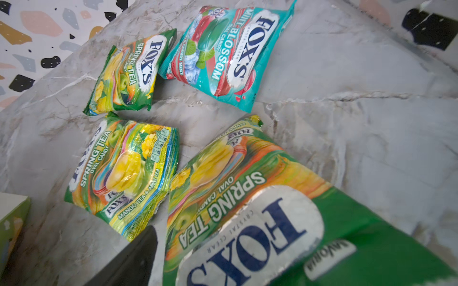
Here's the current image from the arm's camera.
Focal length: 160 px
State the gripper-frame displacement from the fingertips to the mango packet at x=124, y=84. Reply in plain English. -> To get to the mango packet at x=124, y=84: 6.0 inches to the left, 2.1 inches up and 7.4 inches forward.
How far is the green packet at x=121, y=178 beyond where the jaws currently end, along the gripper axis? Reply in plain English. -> 3.8 inches from the fingertips.
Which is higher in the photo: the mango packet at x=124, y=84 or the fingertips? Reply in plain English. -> The mango packet at x=124, y=84 is higher in the photo.
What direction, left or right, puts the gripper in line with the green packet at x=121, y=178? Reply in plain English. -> I'm going with left.
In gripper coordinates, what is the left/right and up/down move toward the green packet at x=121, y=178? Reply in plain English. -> The in-plane displacement from the gripper axis to the green packet at x=121, y=178 amounts to 5.2 inches to the left and 1.5 inches down.
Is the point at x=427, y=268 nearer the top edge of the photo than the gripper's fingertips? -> No.
